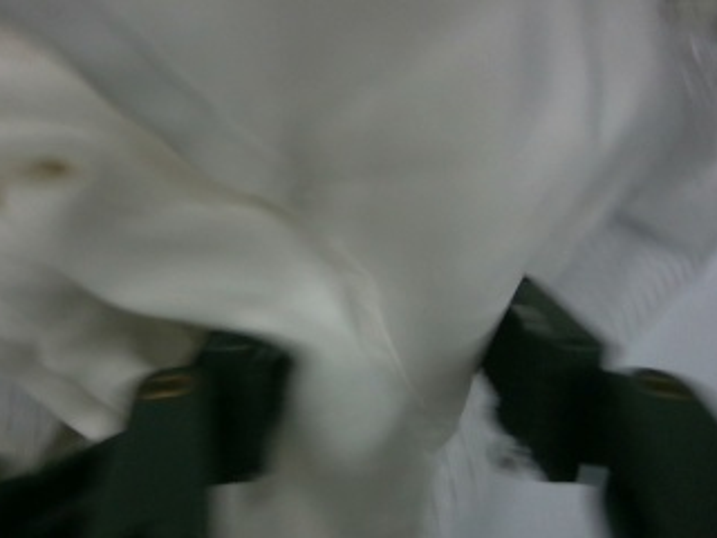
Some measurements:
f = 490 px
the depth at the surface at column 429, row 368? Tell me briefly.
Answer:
About 0.101 m.
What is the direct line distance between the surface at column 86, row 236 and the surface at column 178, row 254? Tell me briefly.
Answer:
Just about 0.021 m.
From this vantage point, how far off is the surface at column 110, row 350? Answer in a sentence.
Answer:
I'd say 0.112 m.
